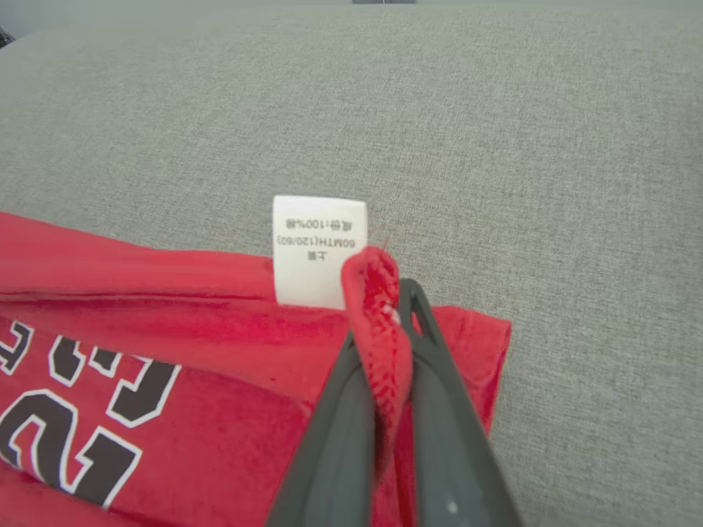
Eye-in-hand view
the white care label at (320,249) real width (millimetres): 23
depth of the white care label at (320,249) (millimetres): 101
